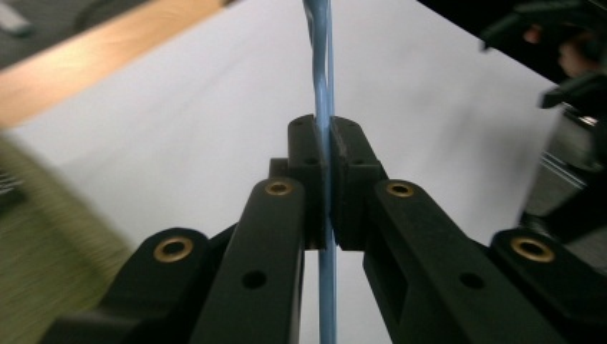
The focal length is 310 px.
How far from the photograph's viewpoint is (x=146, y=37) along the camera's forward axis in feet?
1.43

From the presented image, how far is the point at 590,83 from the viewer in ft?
0.87

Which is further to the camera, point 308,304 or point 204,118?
point 204,118

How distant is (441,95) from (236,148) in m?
0.32

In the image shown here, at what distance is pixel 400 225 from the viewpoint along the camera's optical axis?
2.63 inches

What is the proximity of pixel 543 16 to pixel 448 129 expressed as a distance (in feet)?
0.54

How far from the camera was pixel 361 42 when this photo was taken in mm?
486

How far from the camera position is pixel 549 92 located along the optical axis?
10.73 inches

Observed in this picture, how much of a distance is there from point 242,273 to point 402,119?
1.348 feet

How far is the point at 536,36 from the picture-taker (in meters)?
0.32

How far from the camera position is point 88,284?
269mm

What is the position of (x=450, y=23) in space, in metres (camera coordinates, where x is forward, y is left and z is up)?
(0.555, -0.264, 0.267)

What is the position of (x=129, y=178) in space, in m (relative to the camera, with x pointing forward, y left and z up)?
(0.319, 0.180, -0.006)

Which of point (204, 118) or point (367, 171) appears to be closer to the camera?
point (367, 171)

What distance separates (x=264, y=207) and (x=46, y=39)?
1.41 metres

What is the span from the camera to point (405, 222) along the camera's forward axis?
0.07m

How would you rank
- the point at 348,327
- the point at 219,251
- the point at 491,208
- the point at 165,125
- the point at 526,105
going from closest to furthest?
1. the point at 219,251
2. the point at 348,327
3. the point at 165,125
4. the point at 491,208
5. the point at 526,105

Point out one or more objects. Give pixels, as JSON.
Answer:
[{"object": "hanger", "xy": [321, 65]}]
